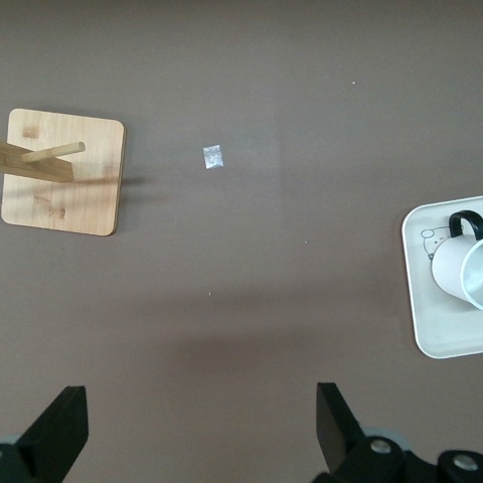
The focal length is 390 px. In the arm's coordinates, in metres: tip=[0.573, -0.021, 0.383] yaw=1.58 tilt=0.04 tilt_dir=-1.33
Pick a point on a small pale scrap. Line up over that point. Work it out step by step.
Small pale scrap: at (212, 155)
Where the gripper would land: (231, 264)
Gap right in the image ~ -0.023 m
Gap up in the image ~ 0.150 m
Image right, in the arm's axes = (cos(yaw), sin(yaw)) = (cos(1.58), sin(1.58)) = (-0.009, 1.000)
Image up, in the arm's axes = (-sin(yaw), cos(yaw)) = (-1.000, -0.009)
Move = gap right * image right + gap up * image up = -0.023 * (-0.009, 1.000) + 0.150 * (-1.000, -0.009) = (-0.150, -0.024) m
New position = tip + move = (0.573, -0.021) + (-0.150, -0.024) = (0.423, -0.045) m
Length of the move = sqrt((-0.150)**2 + (-0.024)**2) = 0.152 m
Lined up already (within 0.02 m)? 0.152 >= 0.02, so no
